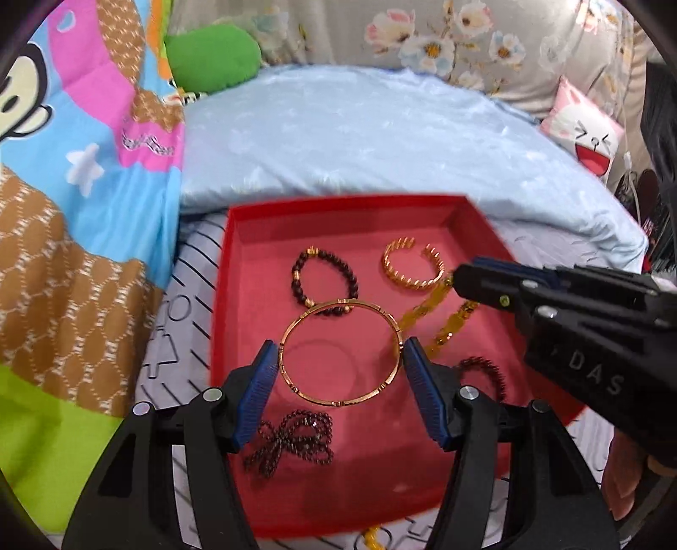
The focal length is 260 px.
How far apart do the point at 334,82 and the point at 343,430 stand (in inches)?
32.29

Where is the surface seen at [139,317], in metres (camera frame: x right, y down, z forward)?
(-0.184, 0.039, 0.187)

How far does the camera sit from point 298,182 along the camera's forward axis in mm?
258

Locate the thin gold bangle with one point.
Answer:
(340,351)

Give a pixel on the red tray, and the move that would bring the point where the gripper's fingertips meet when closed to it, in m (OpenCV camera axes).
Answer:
[220,338], offset (-0.075, 0.005, 0.020)

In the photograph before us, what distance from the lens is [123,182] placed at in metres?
0.22

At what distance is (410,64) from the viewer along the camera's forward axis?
2.378ft

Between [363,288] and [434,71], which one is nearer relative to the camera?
[363,288]

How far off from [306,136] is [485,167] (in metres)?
0.28

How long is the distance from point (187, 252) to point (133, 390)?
0.15m

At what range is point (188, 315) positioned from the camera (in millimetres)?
197

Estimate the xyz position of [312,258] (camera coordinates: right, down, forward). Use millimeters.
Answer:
(-25, -16, 244)

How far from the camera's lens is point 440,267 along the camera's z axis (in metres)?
0.24

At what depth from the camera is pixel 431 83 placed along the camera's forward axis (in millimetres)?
714

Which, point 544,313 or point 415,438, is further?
point 415,438

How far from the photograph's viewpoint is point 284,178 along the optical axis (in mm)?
258

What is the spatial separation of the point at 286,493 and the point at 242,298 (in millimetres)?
159

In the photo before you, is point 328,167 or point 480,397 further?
point 328,167

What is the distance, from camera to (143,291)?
200 millimetres
